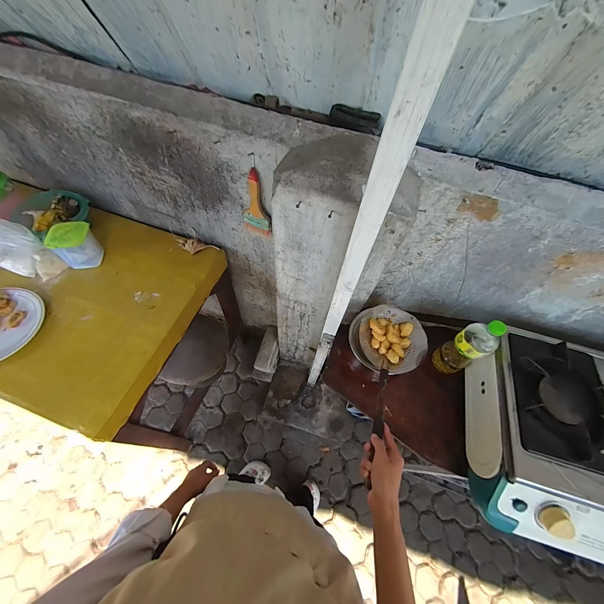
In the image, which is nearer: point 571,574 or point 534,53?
point 534,53

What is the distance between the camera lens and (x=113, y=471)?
1.15 m

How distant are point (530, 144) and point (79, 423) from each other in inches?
41.97

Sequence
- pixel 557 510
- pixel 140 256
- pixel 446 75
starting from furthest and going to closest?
pixel 140 256 > pixel 557 510 > pixel 446 75

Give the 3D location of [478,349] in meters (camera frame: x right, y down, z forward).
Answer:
(0.416, 0.111, 0.621)

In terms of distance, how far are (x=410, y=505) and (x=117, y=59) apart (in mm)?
1813

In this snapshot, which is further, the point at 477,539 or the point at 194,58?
the point at 477,539

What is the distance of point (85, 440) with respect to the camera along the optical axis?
46.69 inches

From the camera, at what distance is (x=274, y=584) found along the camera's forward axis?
0.23 metres

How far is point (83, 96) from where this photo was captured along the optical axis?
0.60 metres

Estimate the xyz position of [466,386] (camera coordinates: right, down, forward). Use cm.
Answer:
(43.4, 22.3, 69.6)

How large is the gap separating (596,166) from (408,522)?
1.37 m

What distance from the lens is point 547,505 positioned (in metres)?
0.51

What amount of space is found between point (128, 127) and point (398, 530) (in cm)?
95.4

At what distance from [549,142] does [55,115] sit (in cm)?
111.2

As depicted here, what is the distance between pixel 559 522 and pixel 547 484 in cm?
8.7

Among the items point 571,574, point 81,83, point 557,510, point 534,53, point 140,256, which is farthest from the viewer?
point 571,574

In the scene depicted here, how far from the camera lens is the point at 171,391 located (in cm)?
133.0

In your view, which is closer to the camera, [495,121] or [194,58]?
[495,121]

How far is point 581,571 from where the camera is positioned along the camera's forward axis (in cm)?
109.3

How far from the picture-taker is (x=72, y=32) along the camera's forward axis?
56.7 centimetres

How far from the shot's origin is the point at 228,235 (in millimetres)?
844

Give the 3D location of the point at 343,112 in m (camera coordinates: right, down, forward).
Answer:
(0.084, -0.379, 0.529)
